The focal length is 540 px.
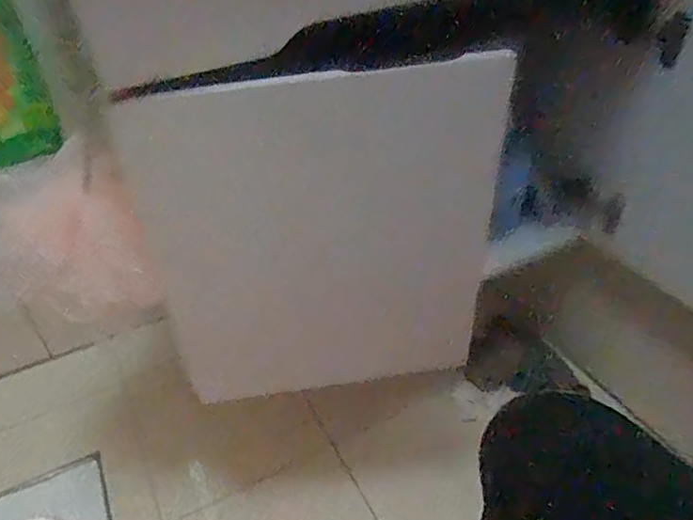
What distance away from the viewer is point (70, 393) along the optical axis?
37.50 inches

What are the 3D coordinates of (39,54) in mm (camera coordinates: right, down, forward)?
(-378, -253, 610)

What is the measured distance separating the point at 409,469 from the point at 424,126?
61.3 centimetres

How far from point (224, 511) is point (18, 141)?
62.9 cm

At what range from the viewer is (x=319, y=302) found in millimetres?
640

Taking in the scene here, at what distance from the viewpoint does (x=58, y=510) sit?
2.901ft

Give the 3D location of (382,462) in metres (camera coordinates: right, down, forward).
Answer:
(0.053, 0.324, 0.907)

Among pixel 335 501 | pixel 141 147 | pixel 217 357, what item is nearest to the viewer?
pixel 141 147

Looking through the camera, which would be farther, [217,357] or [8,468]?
[8,468]

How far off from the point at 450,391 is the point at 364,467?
18.7 cm

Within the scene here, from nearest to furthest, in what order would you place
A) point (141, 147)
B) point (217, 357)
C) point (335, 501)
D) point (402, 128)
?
1. point (402, 128)
2. point (141, 147)
3. point (217, 357)
4. point (335, 501)

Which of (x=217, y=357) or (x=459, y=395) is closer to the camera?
(x=217, y=357)

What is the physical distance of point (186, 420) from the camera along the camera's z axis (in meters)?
0.944

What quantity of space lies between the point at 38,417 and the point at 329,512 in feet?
1.767

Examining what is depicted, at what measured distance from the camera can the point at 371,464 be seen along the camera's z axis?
2.978 ft

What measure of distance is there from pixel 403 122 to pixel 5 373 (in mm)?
869

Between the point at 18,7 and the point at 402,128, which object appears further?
the point at 18,7

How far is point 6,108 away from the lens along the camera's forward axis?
25.45 inches

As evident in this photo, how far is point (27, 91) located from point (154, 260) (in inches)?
11.54

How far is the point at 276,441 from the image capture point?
0.924 meters

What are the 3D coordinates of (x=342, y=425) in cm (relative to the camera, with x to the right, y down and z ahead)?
(-1.1, 27.5, 93.1)

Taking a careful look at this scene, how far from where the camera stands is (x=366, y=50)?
493mm

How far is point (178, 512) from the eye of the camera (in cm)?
83.3
